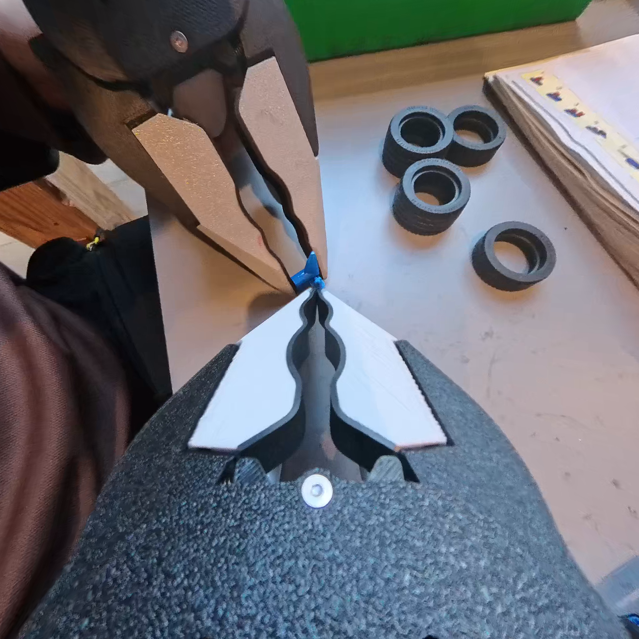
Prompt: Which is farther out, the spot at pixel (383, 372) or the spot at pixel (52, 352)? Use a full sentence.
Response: Seen from the camera, of the spot at pixel (383, 372) and the spot at pixel (52, 352) the further one is the spot at pixel (52, 352).

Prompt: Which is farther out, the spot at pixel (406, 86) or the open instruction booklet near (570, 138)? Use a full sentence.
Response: Seen from the camera, of the spot at pixel (406, 86) and the open instruction booklet near (570, 138) the further one is the spot at pixel (406, 86).

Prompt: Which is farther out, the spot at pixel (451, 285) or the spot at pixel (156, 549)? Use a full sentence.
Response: Seen from the camera, of the spot at pixel (451, 285) and the spot at pixel (156, 549) the further one is the spot at pixel (451, 285).

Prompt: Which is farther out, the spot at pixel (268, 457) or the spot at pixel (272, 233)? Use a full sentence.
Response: Seen from the camera, of the spot at pixel (268, 457) and the spot at pixel (272, 233) the further one is the spot at pixel (272, 233).

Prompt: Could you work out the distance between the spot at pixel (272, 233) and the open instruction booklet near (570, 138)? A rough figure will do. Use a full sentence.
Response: In the real scene, the spot at pixel (272, 233) and the open instruction booklet near (570, 138) are separated by 21 cm, point to point.

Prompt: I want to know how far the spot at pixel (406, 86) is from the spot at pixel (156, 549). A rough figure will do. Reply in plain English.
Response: Straight-line distance, the spot at pixel (406, 86) to the spot at pixel (156, 549): 30 cm.

